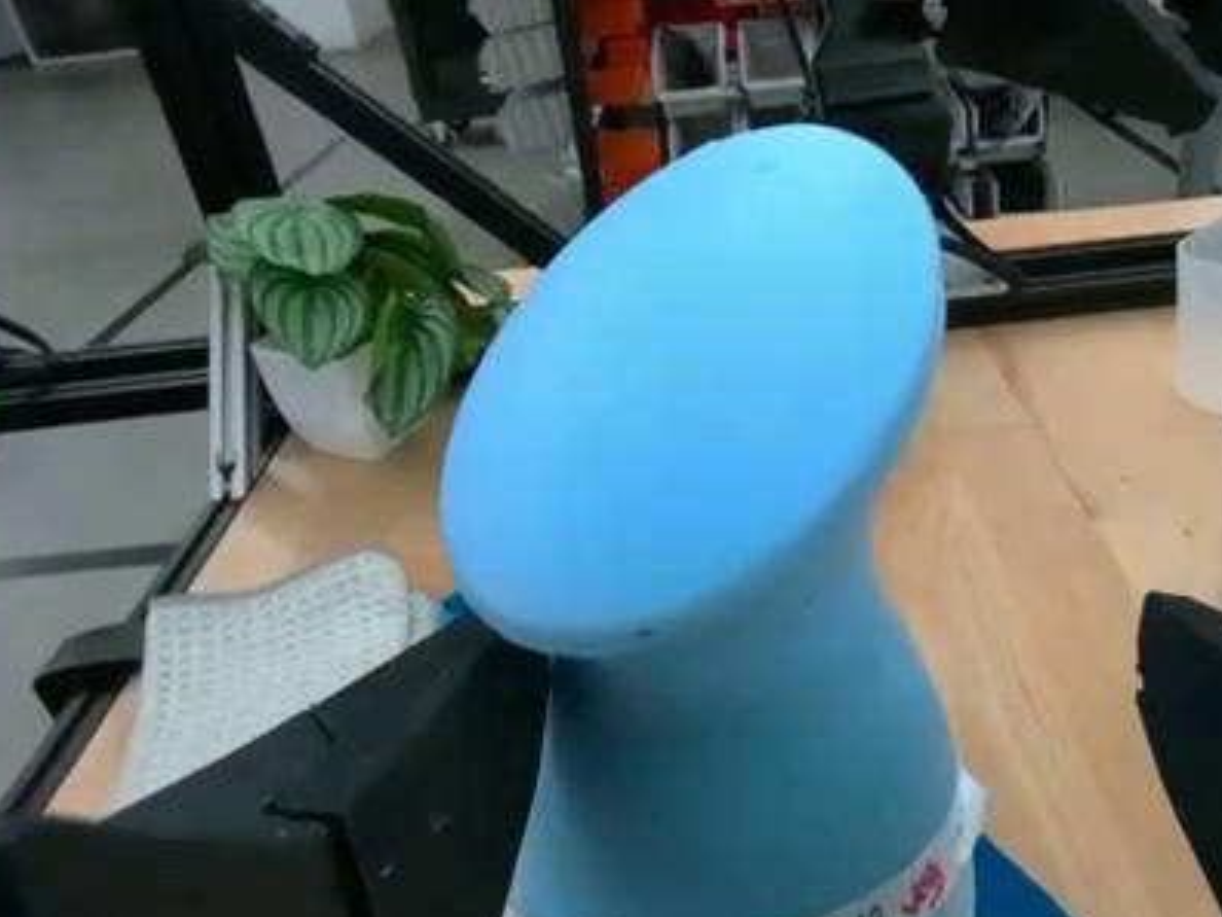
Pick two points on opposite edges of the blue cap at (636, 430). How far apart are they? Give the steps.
True size ≈ 5.5 cm
Edges: (453, 557), (933, 226)
Size in the image = √((933 - 453)² + (557 - 226)²) = 583 px
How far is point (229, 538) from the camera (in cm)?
50.2
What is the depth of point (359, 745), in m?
0.07
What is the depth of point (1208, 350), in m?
0.51
